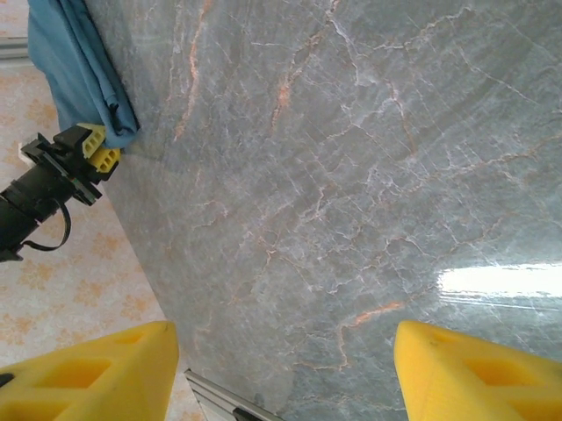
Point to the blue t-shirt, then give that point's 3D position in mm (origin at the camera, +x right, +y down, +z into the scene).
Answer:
(75, 61), at (-262, -183, 425)

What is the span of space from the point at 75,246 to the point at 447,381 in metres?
0.736

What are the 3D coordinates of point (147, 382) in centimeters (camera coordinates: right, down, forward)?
(-3.0, 3.9, 7.6)

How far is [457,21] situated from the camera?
15.2 cm

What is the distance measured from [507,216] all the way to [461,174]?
0.097 ft

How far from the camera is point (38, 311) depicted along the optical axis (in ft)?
1.993

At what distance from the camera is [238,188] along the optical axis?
0.325 m

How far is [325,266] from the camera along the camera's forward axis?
0.915 feet

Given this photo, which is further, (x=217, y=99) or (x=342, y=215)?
(x=217, y=99)

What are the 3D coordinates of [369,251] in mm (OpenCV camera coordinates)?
(59, 30, 239)

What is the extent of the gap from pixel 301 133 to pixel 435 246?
11.5cm

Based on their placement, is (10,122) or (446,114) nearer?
(446,114)

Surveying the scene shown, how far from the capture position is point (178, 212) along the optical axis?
0.446 m

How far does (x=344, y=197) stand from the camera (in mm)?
237

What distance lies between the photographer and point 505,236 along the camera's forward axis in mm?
171

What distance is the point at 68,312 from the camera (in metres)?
0.633

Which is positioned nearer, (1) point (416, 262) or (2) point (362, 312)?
(1) point (416, 262)

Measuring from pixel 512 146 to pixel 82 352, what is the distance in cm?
17.8
